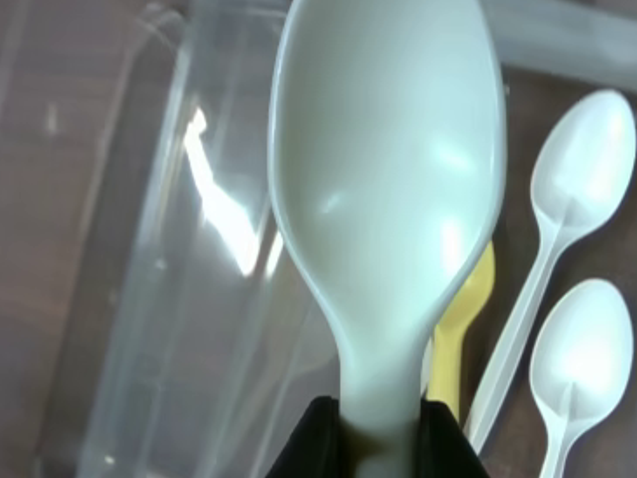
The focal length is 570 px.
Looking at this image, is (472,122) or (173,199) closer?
(472,122)

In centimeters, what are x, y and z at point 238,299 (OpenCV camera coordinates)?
(-3.9, 3.0, 29.3)

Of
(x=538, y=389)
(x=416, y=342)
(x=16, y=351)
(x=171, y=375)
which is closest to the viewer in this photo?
(x=416, y=342)

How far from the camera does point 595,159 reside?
0.715 feet

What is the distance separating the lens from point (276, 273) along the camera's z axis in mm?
286

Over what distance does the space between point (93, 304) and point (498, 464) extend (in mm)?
227

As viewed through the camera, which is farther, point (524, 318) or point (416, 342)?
point (524, 318)

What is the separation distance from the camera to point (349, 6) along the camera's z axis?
8.9 centimetres

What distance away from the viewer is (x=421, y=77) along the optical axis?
8.8 centimetres

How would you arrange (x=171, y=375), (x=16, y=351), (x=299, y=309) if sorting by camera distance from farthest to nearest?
(x=16, y=351) > (x=171, y=375) > (x=299, y=309)

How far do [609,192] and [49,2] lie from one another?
34.3 cm

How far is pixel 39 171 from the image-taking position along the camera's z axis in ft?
1.154

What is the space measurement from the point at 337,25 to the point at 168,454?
0.877 feet

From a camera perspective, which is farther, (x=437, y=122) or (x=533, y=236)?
(x=533, y=236)

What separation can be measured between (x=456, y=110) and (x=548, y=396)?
17.5cm

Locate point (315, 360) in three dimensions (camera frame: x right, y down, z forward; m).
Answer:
(-0.001, 0.058, 0.275)

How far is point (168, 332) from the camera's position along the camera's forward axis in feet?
1.009

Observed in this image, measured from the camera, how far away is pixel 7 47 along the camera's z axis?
37.2 centimetres

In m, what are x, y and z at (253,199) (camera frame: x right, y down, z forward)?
(-0.032, -0.020, 0.294)

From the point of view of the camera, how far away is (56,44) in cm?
35.7

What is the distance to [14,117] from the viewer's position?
0.364 meters

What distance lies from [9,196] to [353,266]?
331 millimetres
